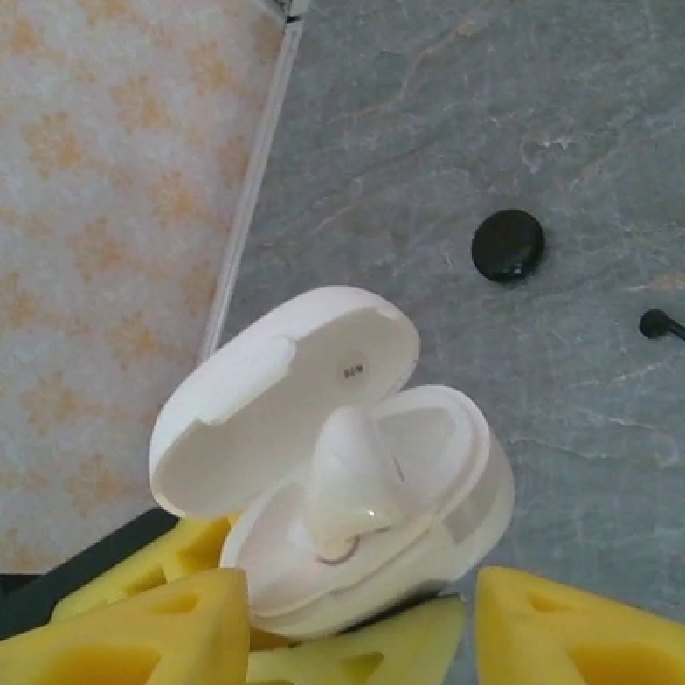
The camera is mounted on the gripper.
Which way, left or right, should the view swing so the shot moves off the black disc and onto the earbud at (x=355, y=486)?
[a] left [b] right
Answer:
a
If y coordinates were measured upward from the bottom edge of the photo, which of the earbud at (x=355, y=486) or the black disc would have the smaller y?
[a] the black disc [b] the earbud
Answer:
b
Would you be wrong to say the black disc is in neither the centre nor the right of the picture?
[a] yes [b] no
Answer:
a
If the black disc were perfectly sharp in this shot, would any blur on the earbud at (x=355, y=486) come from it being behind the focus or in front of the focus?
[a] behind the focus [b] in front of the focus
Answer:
b
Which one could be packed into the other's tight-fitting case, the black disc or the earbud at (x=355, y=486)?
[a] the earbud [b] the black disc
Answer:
a
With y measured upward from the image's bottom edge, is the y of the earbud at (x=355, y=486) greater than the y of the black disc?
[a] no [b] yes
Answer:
a
